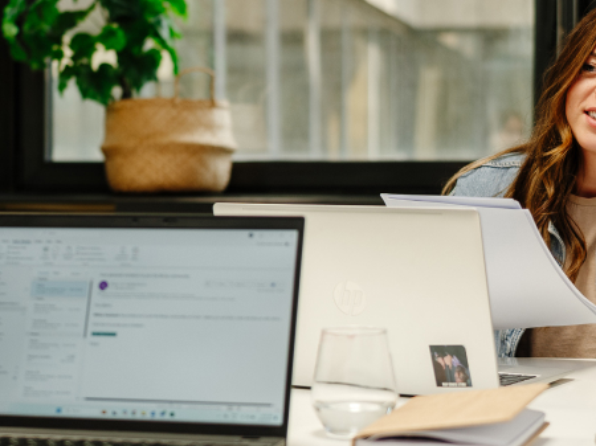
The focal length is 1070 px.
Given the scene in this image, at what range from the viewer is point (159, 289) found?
1104 mm

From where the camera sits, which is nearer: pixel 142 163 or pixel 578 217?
pixel 578 217

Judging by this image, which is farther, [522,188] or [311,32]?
[311,32]

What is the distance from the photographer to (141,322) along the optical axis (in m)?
1.10

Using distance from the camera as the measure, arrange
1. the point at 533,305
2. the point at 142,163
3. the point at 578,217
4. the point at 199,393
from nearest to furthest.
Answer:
the point at 199,393
the point at 533,305
the point at 578,217
the point at 142,163

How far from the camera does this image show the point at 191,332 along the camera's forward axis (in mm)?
1093

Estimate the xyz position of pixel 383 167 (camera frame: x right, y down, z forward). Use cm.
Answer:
(24, -16, 303)

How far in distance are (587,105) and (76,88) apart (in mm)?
1601

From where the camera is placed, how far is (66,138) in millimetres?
3209

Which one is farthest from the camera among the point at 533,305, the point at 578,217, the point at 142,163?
the point at 142,163

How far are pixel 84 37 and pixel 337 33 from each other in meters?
0.75

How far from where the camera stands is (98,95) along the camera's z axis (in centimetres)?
282

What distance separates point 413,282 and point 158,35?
1.65 metres

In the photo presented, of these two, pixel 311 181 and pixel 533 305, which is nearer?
pixel 533 305

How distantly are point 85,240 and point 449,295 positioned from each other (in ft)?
1.49

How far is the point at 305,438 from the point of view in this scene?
1.18m

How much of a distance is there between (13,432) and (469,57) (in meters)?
2.16

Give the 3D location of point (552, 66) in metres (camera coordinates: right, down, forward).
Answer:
(0.53, -0.32, 2.20)

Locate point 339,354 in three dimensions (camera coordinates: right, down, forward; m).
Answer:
(0.04, 0.14, 1.16)

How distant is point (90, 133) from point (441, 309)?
2096mm

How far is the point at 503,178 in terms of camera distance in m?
2.16

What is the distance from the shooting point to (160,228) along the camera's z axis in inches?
44.2

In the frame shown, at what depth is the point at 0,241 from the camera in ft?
3.80
